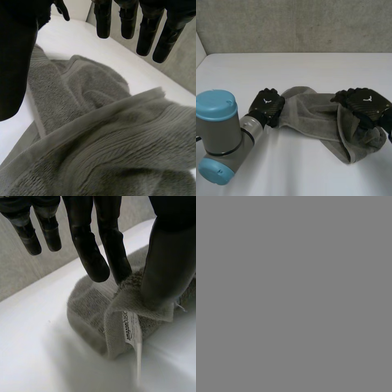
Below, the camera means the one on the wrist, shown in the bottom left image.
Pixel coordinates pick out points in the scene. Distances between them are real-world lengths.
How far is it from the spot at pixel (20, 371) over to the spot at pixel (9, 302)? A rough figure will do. Roughly 15 in
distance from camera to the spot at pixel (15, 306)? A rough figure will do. Roughly 19 in
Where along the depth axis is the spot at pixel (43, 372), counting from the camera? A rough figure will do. Roughly 8 in
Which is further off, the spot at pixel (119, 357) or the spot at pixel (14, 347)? The spot at pixel (14, 347)
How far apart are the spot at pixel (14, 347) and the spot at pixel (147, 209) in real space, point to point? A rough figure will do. Roughly 38 in
